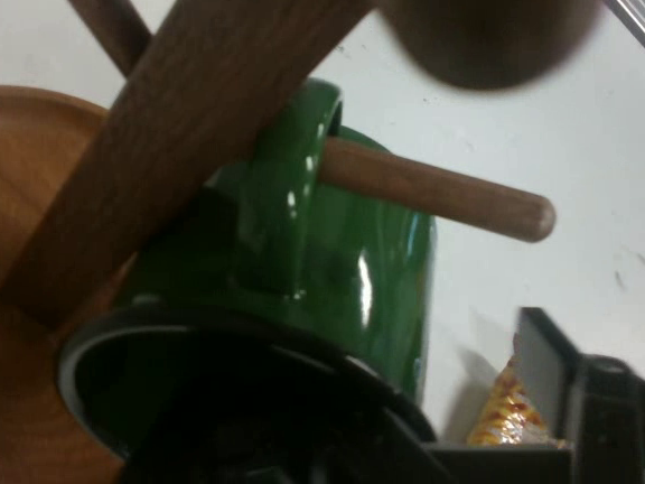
(1) Work out how long the peg is.
Solution: Somewhere around 4.5 centimetres.
(2) Depth estimate for the peg, please.
Solution: About 12.9 centimetres from the camera.
